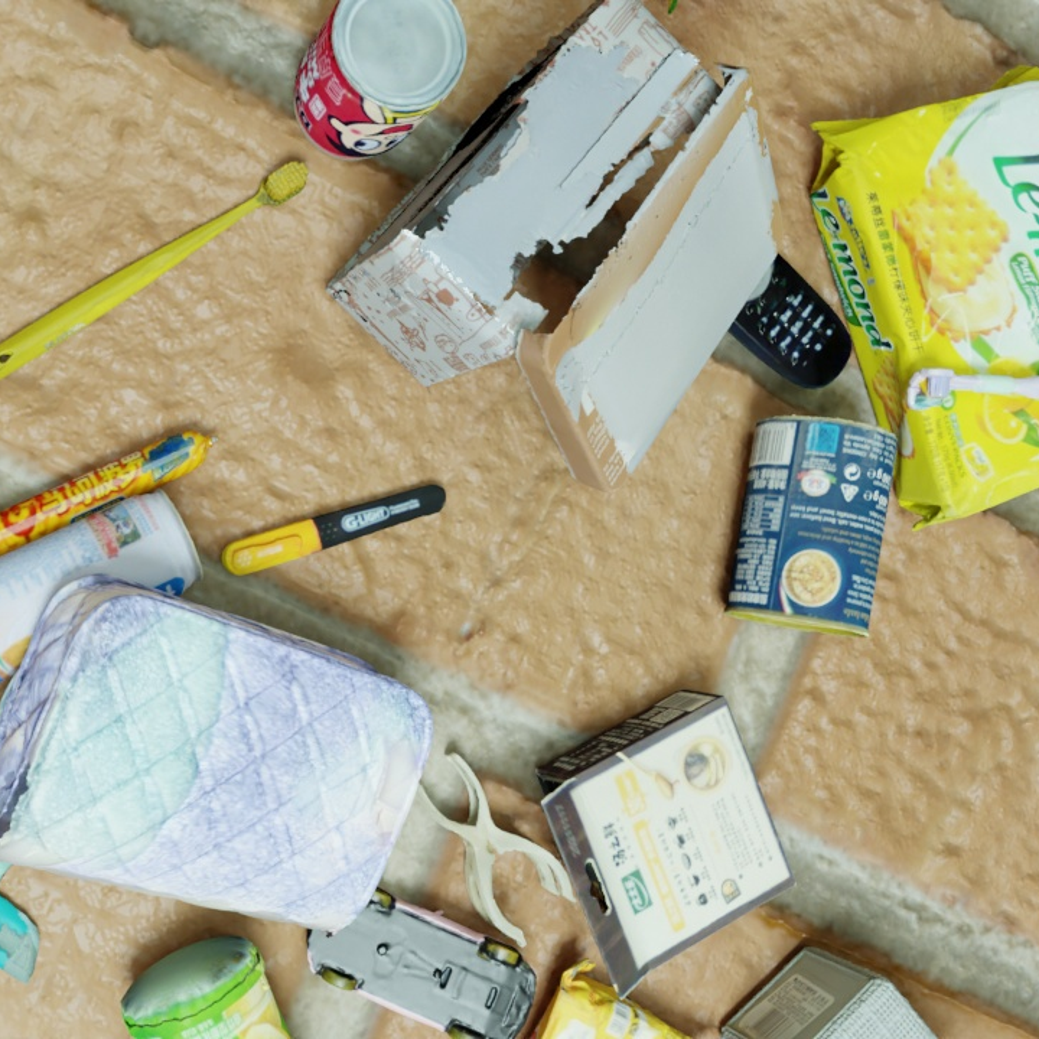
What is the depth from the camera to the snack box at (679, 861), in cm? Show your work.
Edges: (618, 722), (705, 937)
Real size parallel to the image plane ~ 12.3 cm
Size in the image = sqrt((705 - 618)**2 + (937 - 722)**2) = 232 px
Focal length ~ 1320 px
Depth = focal length * real size / size in the image = 1320 * 12.3 / 232 = 70.0 cm
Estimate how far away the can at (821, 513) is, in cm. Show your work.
Edges: (830, 419), (796, 629)
Real size parallel to the image plane ~ 11.5 cm
Size in the image = sqrt((830 - 796)**2 + (629 - 419)**2) = 213 px
Depth = focal length * real size / size in the image = 1320 * 11.5 / 213 = 71.3 cm
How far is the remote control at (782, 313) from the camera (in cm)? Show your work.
Edges: (758, 286), (844, 367)
Real size parallel to the image plane ~ 6.6 cm
Size in the image = sqrt((844 - 758)**2 + (367 - 286)**2) = 118 px
Depth = focal length * real size / size in the image = 1320 * 6.6 / 118 = 73.8 cm
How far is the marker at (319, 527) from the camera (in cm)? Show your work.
Edges: (221, 564), (445, 492)
Real size parallel to the image plane ~ 12.1 cm
Size in the image = sqrt((445 - 221)**2 + (564 - 492)**2) = 235 px
Depth = focal length * real size / size in the image = 1320 * 12.1 / 235 = 68.0 cm
